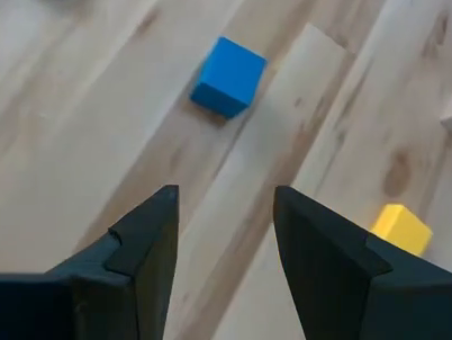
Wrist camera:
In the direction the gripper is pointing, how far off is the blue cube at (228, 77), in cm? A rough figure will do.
10 cm

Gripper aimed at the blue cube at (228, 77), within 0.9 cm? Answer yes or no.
No

